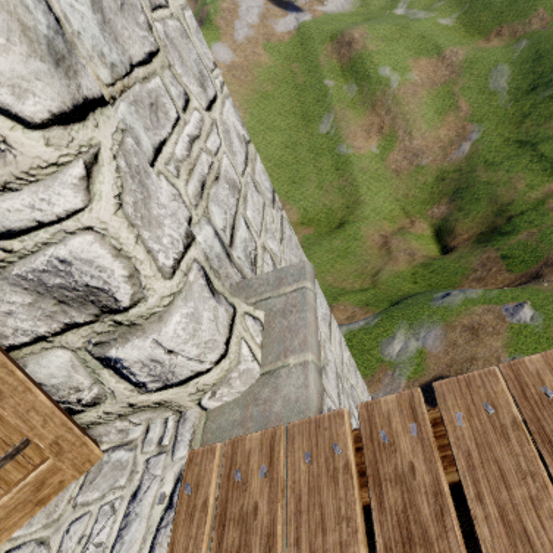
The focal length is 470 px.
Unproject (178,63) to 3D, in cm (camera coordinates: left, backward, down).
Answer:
(70, -329, -154)

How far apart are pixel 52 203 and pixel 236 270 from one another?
5.57 feet

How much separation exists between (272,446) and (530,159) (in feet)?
141

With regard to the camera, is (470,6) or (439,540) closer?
(439,540)

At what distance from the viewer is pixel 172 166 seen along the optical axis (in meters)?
2.70

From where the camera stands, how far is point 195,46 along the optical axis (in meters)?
3.83

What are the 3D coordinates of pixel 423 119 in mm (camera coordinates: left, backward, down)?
(-15620, -46648, -16703)

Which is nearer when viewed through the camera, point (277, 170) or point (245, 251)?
point (245, 251)

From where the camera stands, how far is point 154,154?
2529mm

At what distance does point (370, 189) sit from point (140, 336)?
148 ft

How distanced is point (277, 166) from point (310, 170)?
150 inches

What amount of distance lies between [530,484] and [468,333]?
2486cm

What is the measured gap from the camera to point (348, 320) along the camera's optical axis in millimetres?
32948

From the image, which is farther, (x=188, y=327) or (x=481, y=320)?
(x=481, y=320)

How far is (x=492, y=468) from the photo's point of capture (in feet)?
4.90

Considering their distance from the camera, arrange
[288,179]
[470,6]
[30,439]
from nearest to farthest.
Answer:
1. [30,439]
2. [288,179]
3. [470,6]

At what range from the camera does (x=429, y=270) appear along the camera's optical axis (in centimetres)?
3593

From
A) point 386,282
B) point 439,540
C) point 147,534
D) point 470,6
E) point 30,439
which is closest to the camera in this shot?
point 439,540

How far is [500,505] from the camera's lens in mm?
1414

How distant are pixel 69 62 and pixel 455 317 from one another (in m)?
26.3

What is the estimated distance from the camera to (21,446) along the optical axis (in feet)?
6.78

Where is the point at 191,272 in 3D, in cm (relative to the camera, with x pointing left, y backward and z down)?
(35, -207, -3)

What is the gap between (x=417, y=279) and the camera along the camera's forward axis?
35.6 metres
